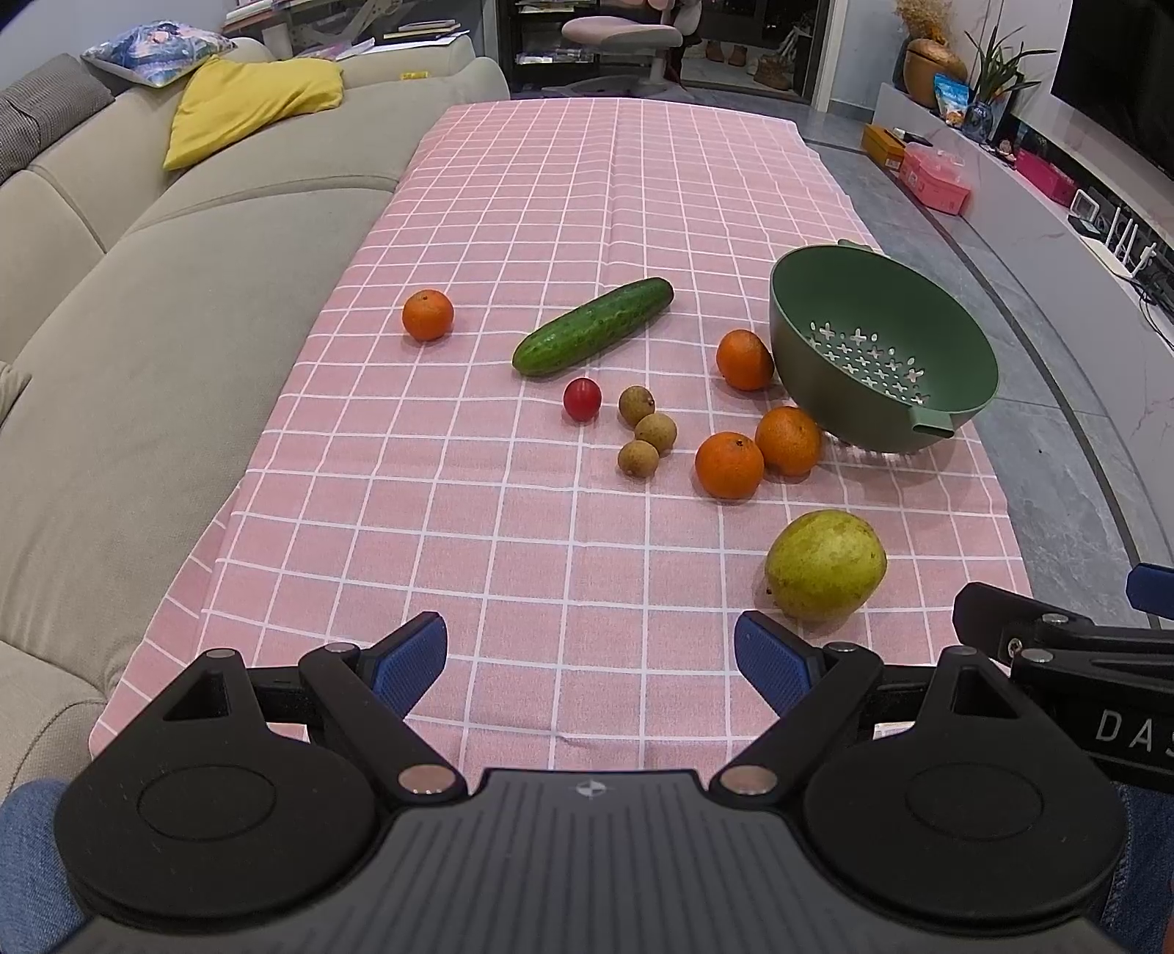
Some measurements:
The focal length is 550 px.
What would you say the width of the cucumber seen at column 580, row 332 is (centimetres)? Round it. Roughly 4 centimetres
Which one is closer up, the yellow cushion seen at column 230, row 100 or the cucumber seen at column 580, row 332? The cucumber
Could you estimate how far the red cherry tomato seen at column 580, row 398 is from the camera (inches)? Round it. Roughly 15 inches
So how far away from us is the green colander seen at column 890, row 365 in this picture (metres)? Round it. Roughly 0.45 metres
